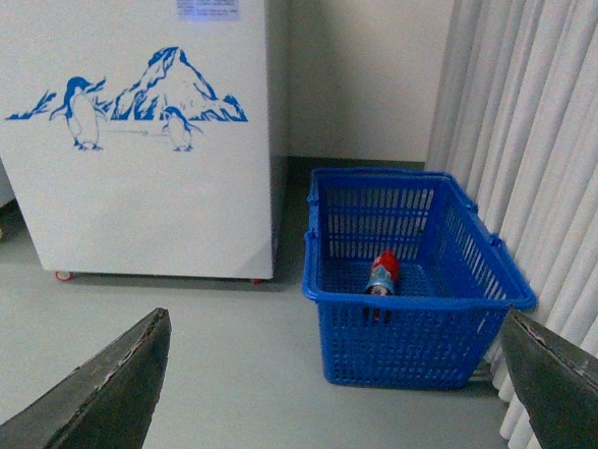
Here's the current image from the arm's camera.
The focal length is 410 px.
depth order the fridge @ 127,137 vs pixel 126,375 - farther:
The fridge @ 127,137
depth order pixel 53,92 vs pixel 445,94 - farther:
Pixel 445,94
depth order pixel 207,147 vs pixel 553,6 - farther:
Pixel 207,147
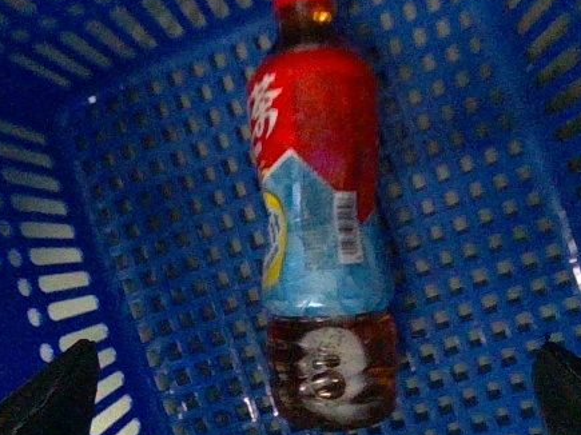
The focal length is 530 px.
depth order the drink @ 321,211 vs the blue plastic crate @ 508,278 - farther:
The blue plastic crate
